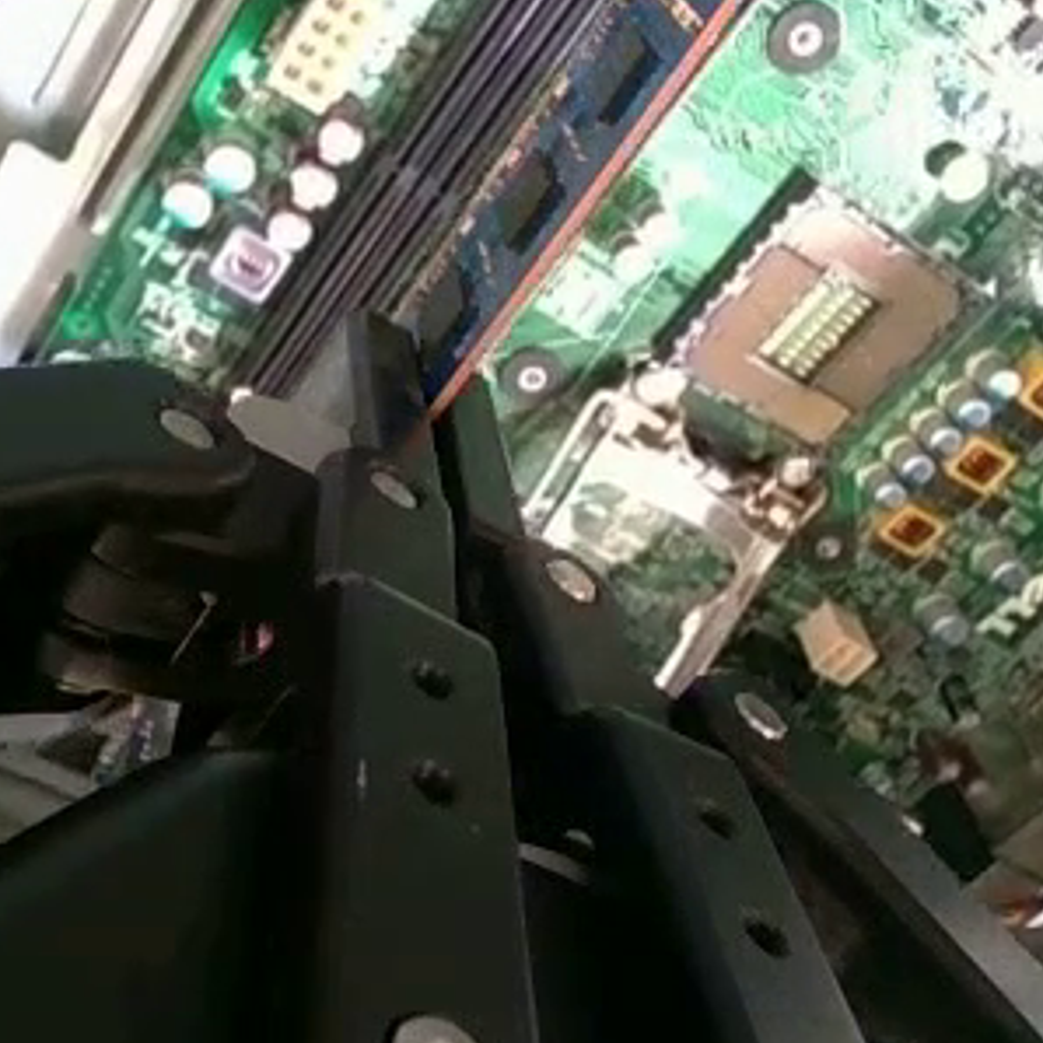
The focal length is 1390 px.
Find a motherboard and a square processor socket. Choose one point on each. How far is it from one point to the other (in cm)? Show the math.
Motherboard: at (897, 92), depth ≈ 23.0 cm
Square processor socket: at (838, 309), depth ≈ 25.1 cm
Gap across the image ≈ 3.4 cm
Depth gap = 25.1 − 23.0 = 2.1 cm
Distance = √(gap across the image² + depth gap²) = √(3.4² + 2.1²) = 4.0 cm
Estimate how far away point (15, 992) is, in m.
0.064
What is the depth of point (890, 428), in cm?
26.6
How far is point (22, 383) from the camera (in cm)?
10.5
